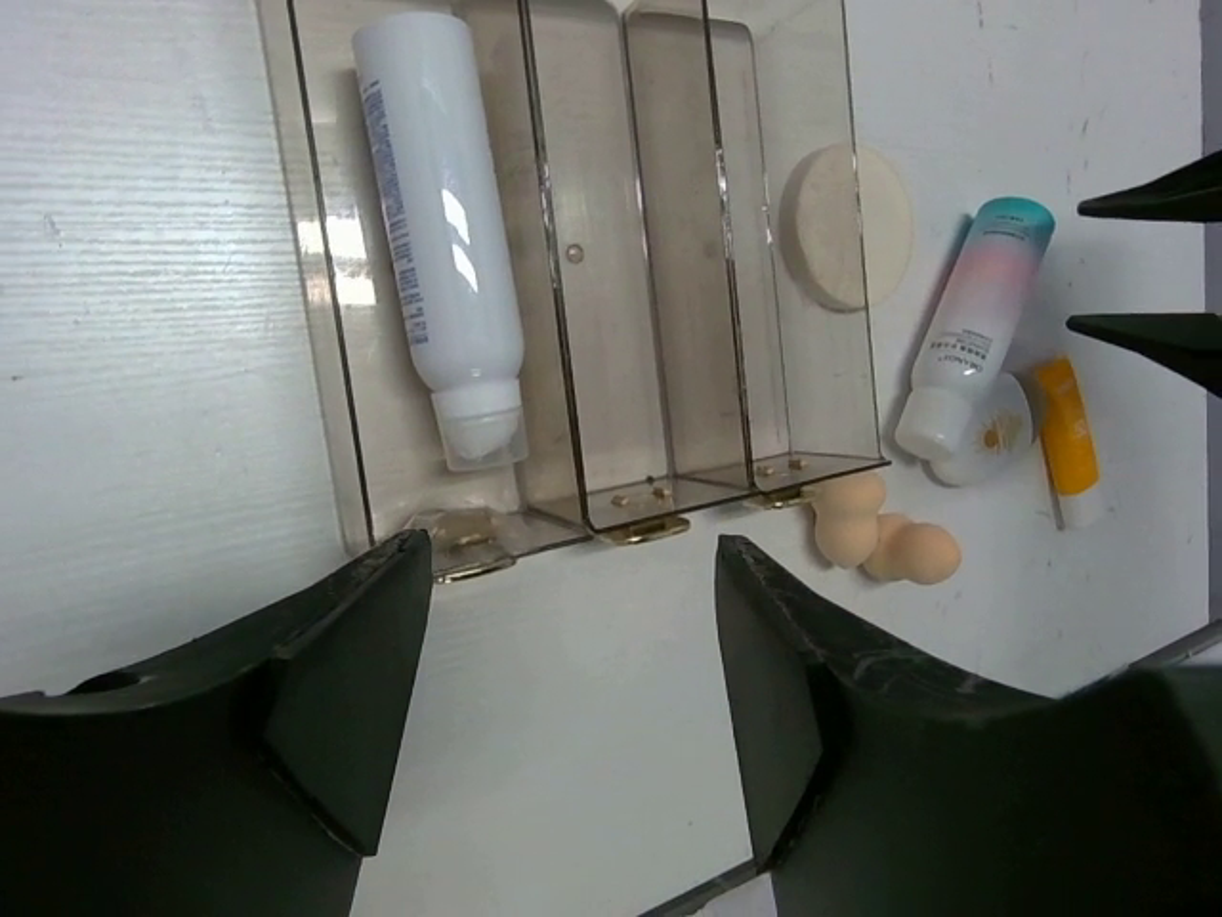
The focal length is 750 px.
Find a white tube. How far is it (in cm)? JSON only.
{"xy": [417, 71], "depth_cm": 25.3}
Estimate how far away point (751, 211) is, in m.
0.38
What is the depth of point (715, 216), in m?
0.37
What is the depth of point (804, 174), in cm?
37.6
